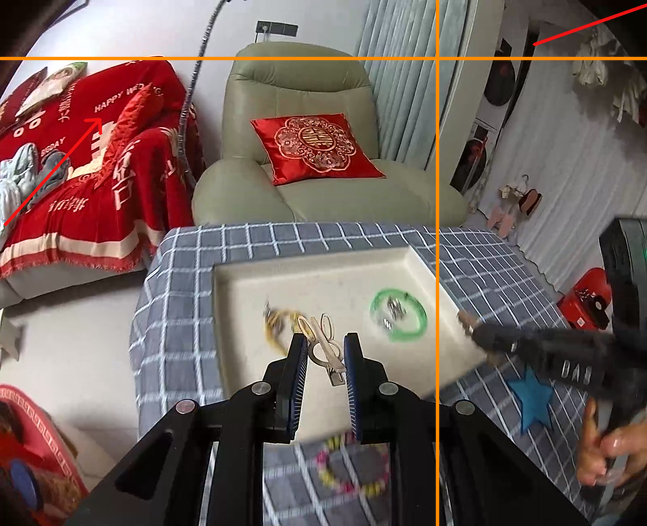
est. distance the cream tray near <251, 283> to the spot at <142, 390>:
7.3 in
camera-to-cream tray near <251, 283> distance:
12.0 in
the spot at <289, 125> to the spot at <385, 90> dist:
27.3 in
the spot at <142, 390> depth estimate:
7.0 in
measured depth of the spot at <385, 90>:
42.0 in
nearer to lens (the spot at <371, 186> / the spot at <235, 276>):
the spot at <235, 276>
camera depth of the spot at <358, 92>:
40.3 in
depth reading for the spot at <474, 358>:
10.7 in
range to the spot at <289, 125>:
32.4 in
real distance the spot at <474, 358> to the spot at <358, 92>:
51.2 in
